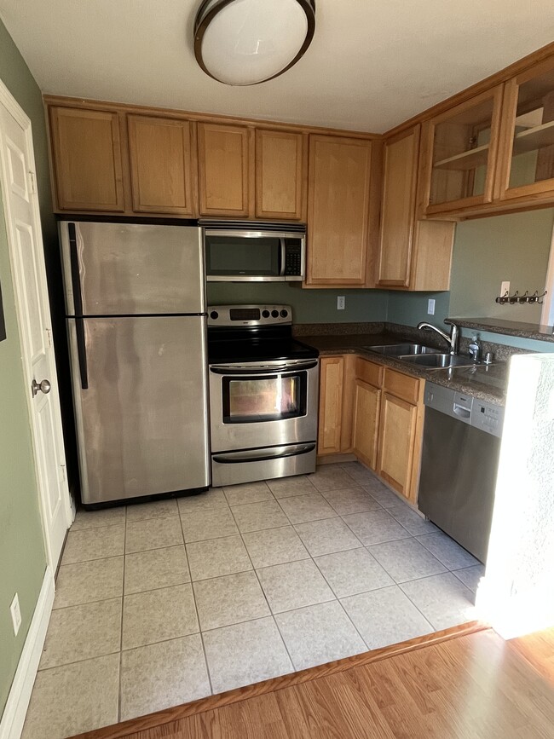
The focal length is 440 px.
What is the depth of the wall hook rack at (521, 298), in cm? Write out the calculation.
Edge pixels: (495, 298), (544, 297)
Real size ≈ 33.5 cm
Size in pixels = √((544 − 495)² + (298 − 297)²) = 49 px
Depth = focal length × real size ÷ size in pixels = 440 × 33.5 ÷ 49 = 300.8 cm
